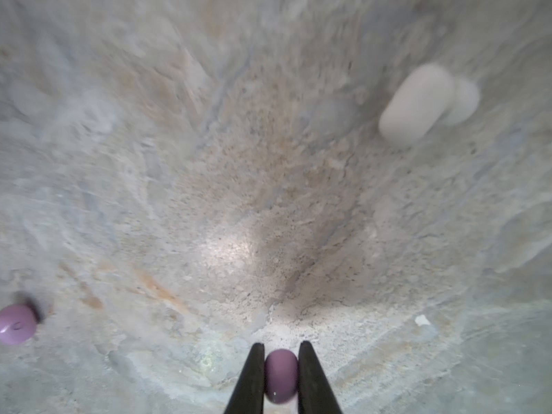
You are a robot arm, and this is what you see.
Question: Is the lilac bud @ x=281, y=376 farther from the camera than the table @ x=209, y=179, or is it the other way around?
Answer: the table

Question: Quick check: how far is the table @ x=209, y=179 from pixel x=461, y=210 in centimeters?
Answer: approx. 9.8 cm

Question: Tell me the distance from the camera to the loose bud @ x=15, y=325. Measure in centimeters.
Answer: approx. 12.3 cm

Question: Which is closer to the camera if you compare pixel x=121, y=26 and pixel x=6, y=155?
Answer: pixel x=121, y=26

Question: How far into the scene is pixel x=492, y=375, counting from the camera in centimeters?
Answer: approx. 10.9 cm

